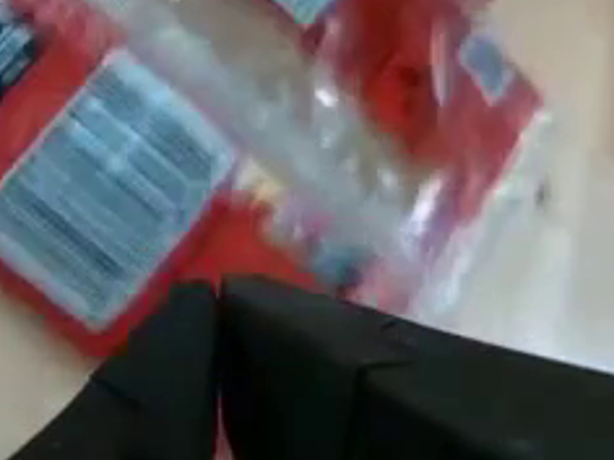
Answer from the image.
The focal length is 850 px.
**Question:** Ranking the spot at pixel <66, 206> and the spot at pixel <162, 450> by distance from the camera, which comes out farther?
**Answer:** the spot at pixel <66, 206>

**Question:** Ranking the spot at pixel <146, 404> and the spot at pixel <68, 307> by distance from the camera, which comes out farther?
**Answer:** the spot at pixel <68, 307>

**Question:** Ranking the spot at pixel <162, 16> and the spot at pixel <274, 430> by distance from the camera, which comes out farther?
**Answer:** the spot at pixel <162, 16>

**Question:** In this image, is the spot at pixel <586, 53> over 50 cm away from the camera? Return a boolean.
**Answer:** false

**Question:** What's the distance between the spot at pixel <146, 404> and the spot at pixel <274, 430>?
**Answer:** 1.6 cm

